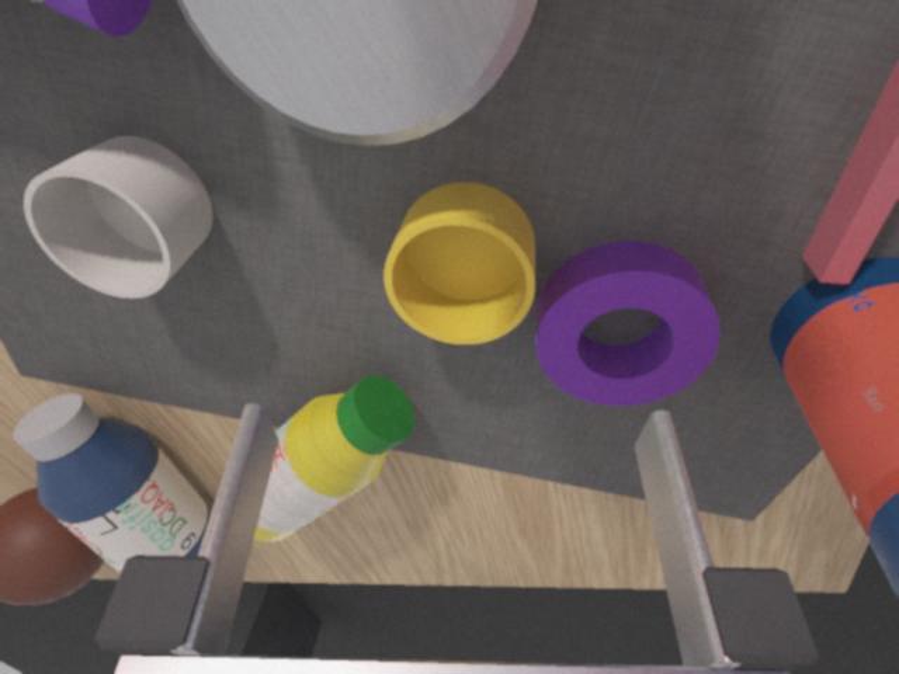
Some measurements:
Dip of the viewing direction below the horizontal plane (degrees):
50
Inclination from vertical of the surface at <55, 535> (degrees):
11
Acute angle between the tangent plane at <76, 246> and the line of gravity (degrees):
1
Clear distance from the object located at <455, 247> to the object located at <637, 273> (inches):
0.3
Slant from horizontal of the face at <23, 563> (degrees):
49
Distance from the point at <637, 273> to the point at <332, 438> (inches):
5.1
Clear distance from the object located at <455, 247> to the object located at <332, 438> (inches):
1.7
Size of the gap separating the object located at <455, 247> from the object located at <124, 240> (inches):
2.7
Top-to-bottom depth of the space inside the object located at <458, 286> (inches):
0.9
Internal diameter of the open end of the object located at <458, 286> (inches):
1.7
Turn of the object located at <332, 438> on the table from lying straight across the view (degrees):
49
